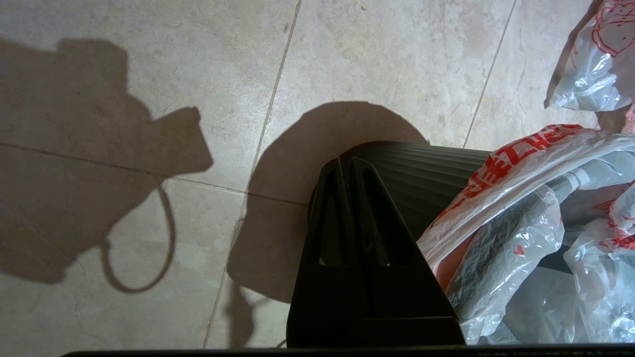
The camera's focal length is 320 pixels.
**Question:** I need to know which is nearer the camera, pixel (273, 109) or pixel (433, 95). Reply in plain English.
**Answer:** Looking at pixel (273, 109) and pixel (433, 95), what sits nearer the lens is pixel (273, 109).

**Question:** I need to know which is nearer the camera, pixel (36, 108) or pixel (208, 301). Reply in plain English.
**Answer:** Looking at pixel (36, 108) and pixel (208, 301), what sits nearer the lens is pixel (36, 108).

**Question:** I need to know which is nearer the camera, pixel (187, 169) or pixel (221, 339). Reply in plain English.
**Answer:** Looking at pixel (187, 169) and pixel (221, 339), what sits nearer the lens is pixel (187, 169).

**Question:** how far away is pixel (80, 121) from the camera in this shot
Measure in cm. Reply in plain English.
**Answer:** In camera coordinates, pixel (80, 121) has a depth of 31.2 cm.

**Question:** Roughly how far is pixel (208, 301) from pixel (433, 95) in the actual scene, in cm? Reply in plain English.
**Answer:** The distance separating pixel (208, 301) and pixel (433, 95) is roughly 41.0 cm.

